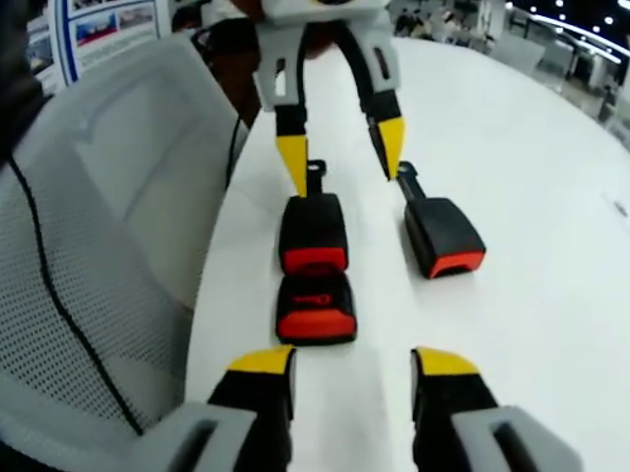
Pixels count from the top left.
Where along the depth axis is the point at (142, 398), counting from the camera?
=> approx. 128 mm
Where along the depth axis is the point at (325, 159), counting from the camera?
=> approx. 304 mm
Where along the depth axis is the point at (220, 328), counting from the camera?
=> approx. 176 mm
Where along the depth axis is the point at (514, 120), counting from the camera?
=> approx. 401 mm
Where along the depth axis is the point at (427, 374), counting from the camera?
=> approx. 78 mm
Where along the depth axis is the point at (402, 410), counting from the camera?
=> approx. 131 mm
